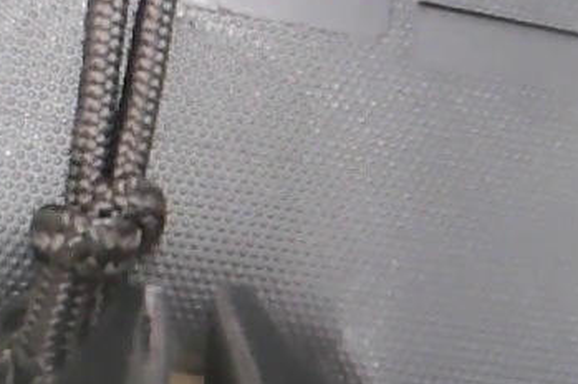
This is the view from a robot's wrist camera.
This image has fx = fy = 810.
What is the real-world size of the knot near <98, 244> at its longest? [cm] Roughly is fine. Number only.

2

Estimate the knot near <98, 244>'s real width, not how big it looks in the image. [cm] Roughly is fine. Number only.

1

